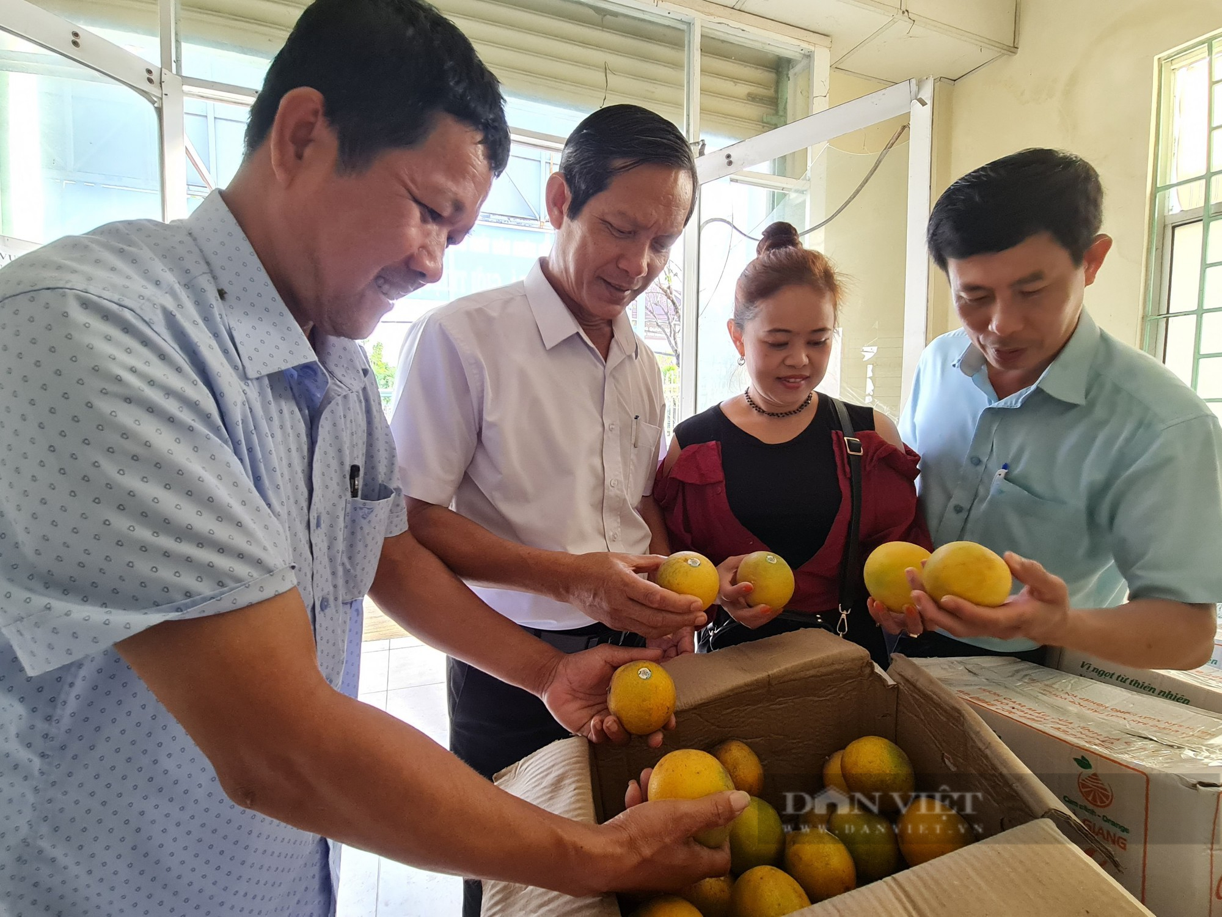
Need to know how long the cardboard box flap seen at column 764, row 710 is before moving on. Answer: 31.3 cm
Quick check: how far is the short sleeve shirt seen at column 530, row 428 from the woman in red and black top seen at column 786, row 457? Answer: 39.0 cm
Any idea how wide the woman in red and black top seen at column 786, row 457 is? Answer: 36.9 cm
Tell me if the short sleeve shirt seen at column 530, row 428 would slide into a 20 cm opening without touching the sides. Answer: No
